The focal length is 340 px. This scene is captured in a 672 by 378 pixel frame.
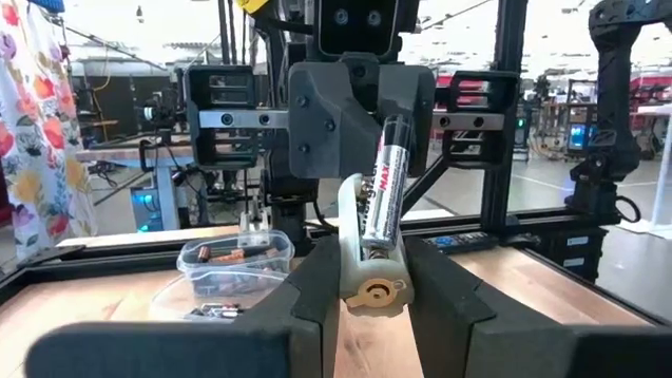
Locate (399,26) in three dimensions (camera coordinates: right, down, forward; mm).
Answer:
(38, -98, 206)

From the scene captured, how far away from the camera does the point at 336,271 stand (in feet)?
0.269

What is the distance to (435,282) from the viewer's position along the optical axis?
2.94 inches

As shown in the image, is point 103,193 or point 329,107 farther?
point 103,193

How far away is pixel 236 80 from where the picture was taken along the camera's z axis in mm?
194

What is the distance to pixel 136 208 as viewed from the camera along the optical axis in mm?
2084

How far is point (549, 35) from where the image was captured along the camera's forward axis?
12.830 feet

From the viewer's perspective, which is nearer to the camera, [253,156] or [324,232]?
[253,156]

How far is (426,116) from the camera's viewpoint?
0.610 ft

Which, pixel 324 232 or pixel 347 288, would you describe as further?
pixel 324 232

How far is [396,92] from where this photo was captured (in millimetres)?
185

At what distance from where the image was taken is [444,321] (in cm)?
7.0

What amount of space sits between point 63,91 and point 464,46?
374.3cm

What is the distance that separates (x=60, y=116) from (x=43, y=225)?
29.45 inches

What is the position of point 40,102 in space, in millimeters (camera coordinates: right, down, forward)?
(-1872, -545, 2156)

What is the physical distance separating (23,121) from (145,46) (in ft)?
6.204

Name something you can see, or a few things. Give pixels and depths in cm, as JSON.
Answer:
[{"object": "battery", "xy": [385, 188], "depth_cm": 9.6}, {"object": "pale holder", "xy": [369, 276], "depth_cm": 8.5}]

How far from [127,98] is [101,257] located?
136.66 inches
